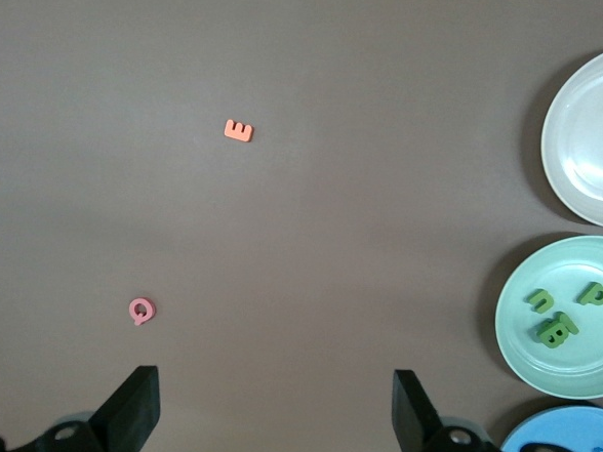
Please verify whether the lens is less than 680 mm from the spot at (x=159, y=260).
Yes.
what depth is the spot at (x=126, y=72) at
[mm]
Depth: 499 mm.
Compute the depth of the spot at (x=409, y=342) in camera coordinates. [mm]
It's 503 mm away.
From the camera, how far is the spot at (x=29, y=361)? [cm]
55.8 cm or so.
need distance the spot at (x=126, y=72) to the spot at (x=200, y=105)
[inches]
roughly 4.0 in
